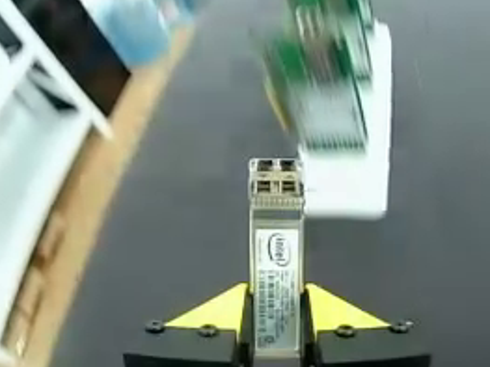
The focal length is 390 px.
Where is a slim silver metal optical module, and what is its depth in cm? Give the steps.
Pixel: (276, 177)
Opposite edges: (250, 258), (302, 258)
Size in pixels = 302 - 250 = 52 px
True size ≈ 1.4 cm
Depth = focal length × true size / size in pixels = 390 × 1.4 / 52 = 10.5 cm
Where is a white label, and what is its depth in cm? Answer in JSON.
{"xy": [276, 244], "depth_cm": 10.1}
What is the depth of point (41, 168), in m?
1.474
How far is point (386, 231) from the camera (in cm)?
30.2
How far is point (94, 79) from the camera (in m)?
1.737
